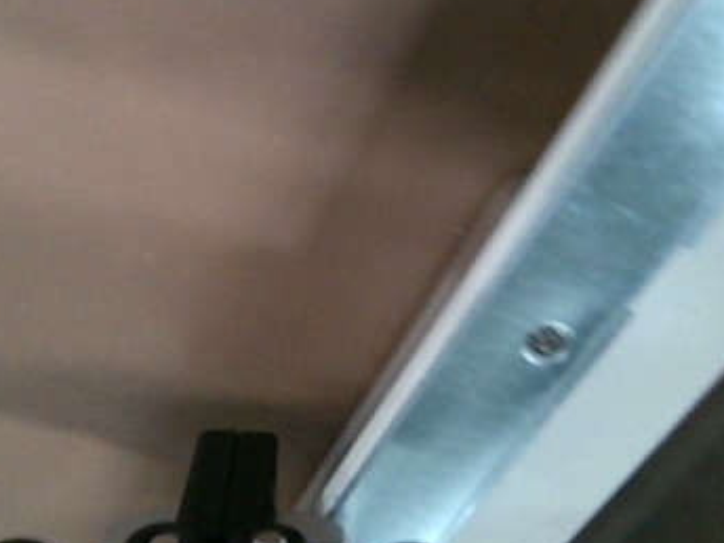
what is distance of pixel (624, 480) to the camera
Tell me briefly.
About 15.7 cm from the camera.
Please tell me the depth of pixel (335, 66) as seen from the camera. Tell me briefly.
Approximately 12.4 cm.
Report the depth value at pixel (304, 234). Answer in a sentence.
I'd estimate 14.1 cm.
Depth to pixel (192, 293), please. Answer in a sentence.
Pixel (192, 293) sits about 14.6 cm away.
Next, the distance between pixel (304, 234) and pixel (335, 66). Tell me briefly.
About 3.1 cm.
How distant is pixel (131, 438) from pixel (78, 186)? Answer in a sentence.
That's roughly 5.8 cm.
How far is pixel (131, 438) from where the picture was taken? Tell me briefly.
Around 16.4 cm.
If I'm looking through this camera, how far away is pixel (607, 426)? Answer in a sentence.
It's 14.7 cm away.
